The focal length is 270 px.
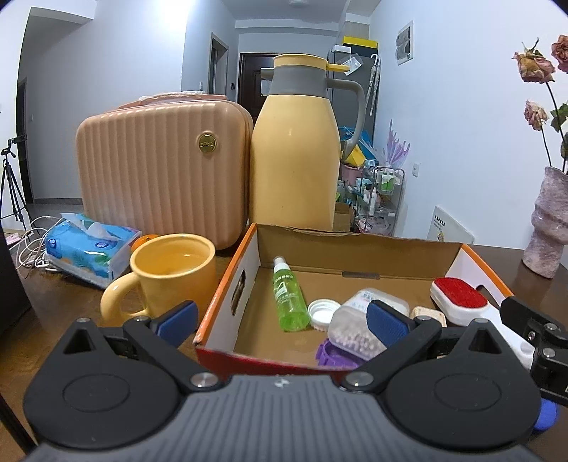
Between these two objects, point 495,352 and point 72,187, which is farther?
point 72,187

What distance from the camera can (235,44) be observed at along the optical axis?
3.570 metres

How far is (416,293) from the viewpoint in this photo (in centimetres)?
34.4

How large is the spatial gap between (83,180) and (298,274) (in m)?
0.395

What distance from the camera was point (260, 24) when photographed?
3.290 metres

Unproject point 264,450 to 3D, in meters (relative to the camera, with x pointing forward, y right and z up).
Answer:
(0.038, -0.004, -0.040)

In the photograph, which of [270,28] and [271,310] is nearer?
[271,310]

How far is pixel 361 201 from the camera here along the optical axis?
2144mm

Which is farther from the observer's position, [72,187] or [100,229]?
[72,187]

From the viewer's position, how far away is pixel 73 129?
2.283 m

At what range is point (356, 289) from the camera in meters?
0.353

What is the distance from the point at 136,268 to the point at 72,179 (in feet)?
11.595

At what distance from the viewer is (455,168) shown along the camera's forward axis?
113.7cm

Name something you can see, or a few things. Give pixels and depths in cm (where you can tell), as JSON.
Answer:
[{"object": "blue tissue pack", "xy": [91, 254], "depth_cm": 28.0}, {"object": "red-and-white lint brush", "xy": [460, 302], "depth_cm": 24.1}, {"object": "cardboard box", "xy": [355, 249], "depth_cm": 36.7}, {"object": "small beige block", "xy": [428, 312]}, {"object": "green spray bottle", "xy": [289, 299], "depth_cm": 28.1}, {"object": "brown table", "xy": [43, 320]}]

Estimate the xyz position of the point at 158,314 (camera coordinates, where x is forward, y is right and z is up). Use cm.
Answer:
(24.9, -13.1, -8.1)

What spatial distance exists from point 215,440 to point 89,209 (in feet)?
1.566

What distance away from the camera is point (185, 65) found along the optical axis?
2103 millimetres

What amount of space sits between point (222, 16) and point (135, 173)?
3.836 m
